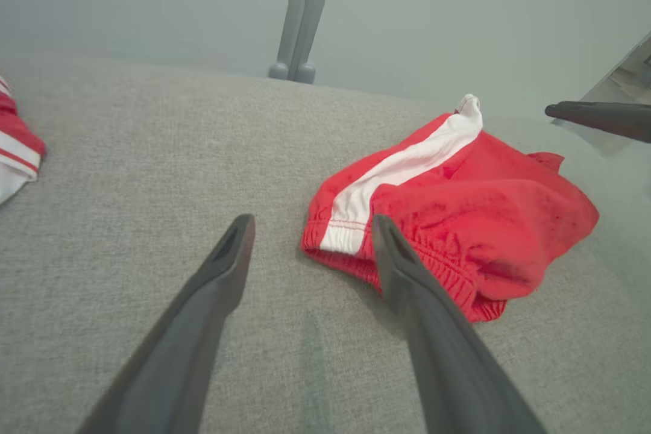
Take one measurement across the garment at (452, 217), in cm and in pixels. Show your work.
Real size ≈ 13.2 cm
Edges: (364, 157), (541, 279)
Apparent size = √((541 − 364)² + (279 − 157)²) = 215 px
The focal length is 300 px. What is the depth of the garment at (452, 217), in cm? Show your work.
Depth = focal length × real size / apparent size = 300 × 13.2 / 215 = 18.4 cm
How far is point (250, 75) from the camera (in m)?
0.615
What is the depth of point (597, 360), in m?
0.200
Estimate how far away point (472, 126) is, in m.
0.270
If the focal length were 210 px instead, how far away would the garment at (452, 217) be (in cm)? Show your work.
Depth = focal length × real size / apparent size = 210 × 13.2 / 215 = 12.9 cm
